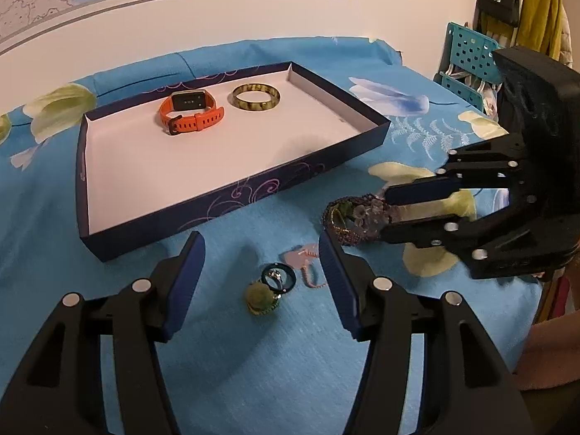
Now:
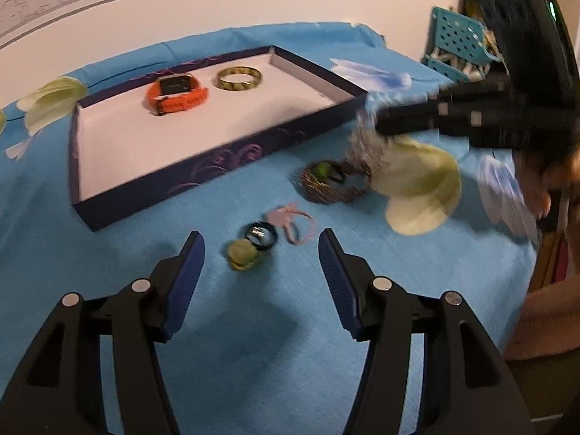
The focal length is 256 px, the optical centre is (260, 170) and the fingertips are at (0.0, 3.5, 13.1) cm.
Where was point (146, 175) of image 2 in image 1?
[160, 210]
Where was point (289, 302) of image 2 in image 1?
[304, 347]
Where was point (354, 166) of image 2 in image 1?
[375, 204]
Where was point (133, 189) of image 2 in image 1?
[146, 225]
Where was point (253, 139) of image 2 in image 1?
[272, 173]
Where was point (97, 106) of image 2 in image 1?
[106, 120]
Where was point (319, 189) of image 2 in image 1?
[339, 229]
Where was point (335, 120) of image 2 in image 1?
[356, 149]
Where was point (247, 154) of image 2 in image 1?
[265, 187]
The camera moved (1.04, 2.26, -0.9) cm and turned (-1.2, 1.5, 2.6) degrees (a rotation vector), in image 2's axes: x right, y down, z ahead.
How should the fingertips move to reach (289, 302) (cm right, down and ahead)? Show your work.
Same point in image 1: (304, 347)
Lens distortion: too large to triangulate
Depth by eye: about 13.2 cm
Right of the camera: about 1.6 cm
Down from the camera: about 7.6 cm
Offset = (right, down, depth) - fingertips = (1.6, 7.6, 13.2) - (0.0, 3.5, 13.1) = (1.6, 4.1, 0.1) cm
Would closing now pinch that exact spot? no
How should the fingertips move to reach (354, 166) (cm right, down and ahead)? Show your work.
Same point in image 1: (375, 204)
Lens distortion: too large to triangulate
Depth by eye: about 20.3 cm
Right of the camera: about 7.8 cm
Down from the camera: about -0.3 cm
Offset = (right, down, depth) - fingertips = (7.8, -0.3, 20.3) - (0.0, 3.5, 13.1) = (7.8, -3.8, 7.2) cm
Would closing now pinch that exact spot? no
